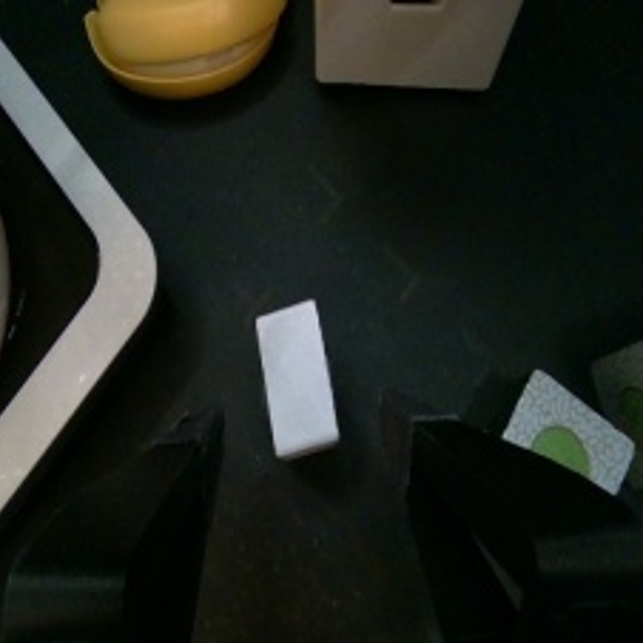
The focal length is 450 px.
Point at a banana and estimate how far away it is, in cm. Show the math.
Pixel: (186, 35)
Edges: (95, 49), (266, 49)
Apparent span = 266 - 95 = 171 px
True span ~ 7.6 cm
Distance from the camera = focal length * true span / apparent span = 450 * 7.6 / 171 = 20.0 cm
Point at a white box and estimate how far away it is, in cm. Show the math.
Pixel: (413, 29)
Edges: (317, 45), (505, 45)
Apparent span = 505 - 317 = 188 px
True span ~ 7.5 cm
Distance from the camera = focal length * true span / apparent span = 450 * 7.5 / 188 = 18.0 cm
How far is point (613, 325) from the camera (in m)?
0.173
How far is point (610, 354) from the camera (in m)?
0.171
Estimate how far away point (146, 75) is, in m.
0.198
